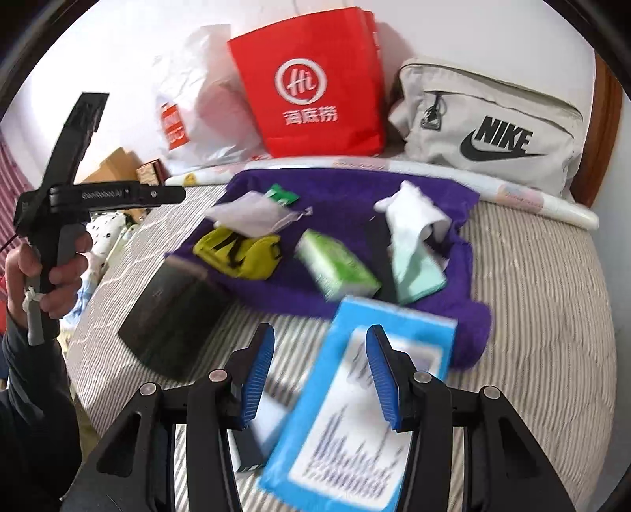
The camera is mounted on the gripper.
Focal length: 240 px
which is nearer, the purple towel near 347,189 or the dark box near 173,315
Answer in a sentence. Measured from the camera, the closer of the purple towel near 347,189 and the dark box near 173,315 is the dark box.
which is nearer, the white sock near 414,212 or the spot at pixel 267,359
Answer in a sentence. Measured from the camera, the closer of the white sock near 414,212 and the spot at pixel 267,359 is the spot at pixel 267,359.
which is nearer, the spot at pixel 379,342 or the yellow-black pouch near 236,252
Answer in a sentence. Measured from the camera, the closer of the spot at pixel 379,342 and the yellow-black pouch near 236,252 is the spot at pixel 379,342.
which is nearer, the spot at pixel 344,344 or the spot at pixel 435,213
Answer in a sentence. Measured from the camera, the closer of the spot at pixel 344,344 and the spot at pixel 435,213 is the spot at pixel 344,344.
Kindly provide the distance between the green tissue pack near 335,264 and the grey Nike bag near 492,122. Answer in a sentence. Measured in 3D, the distance from the green tissue pack near 335,264 to the grey Nike bag near 492,122 is 30.1 cm.
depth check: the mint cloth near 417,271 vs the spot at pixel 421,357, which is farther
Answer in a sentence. Depth comparison of the mint cloth near 417,271 and the spot at pixel 421,357: the farther is the mint cloth near 417,271.
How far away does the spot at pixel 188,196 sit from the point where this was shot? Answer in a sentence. The depth of the spot at pixel 188,196 is 45.6 cm.
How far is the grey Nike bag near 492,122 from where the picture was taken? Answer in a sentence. In camera coordinates, the grey Nike bag near 492,122 has a depth of 22.6 cm.
